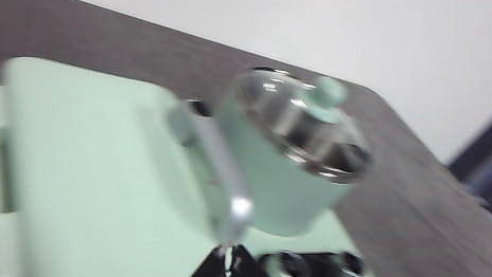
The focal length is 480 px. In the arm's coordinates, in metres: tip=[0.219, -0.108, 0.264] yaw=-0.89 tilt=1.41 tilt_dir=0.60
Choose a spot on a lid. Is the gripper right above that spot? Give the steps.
Lid: at (297, 113)
Where the gripper would land: below the image
Offset right in the image ≈ 0.108 m
Offset up in the image ≈ 0.309 m
Image right, in the arm's axes = (cos(yaw), sin(yaw)) = (cos(-0.89), sin(-0.89)) = (0.629, -0.777)
Image up, in the arm's axes = (-sin(yaw), cos(yaw)) = (0.777, 0.629)
Move = offset right * image right + offset up * image up = 0.108 * (0.629, -0.777) + 0.309 * (0.777, 0.629) = (0.308, 0.110) m
Goal = tip + move = (0.219, -0.108) + (0.308, 0.110) = (0.527, 0.002) m
Distance to move = sqrt(0.308^2 + 0.110^2) = 0.327 m
Lined up (within 0.02 m)? 0.327 >= 0.02, so no
